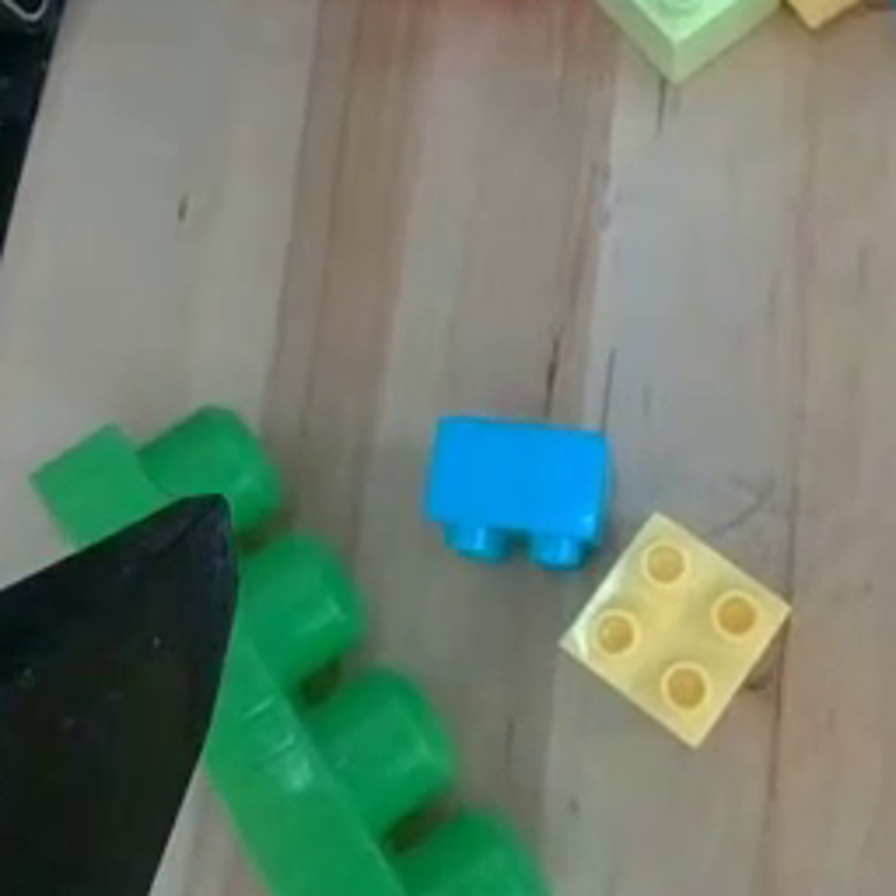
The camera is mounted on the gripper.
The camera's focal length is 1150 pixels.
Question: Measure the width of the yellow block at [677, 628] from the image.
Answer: 0.031m

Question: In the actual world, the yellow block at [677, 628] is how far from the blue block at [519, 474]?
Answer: 0.041m

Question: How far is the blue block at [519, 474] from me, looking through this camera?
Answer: 0.210m

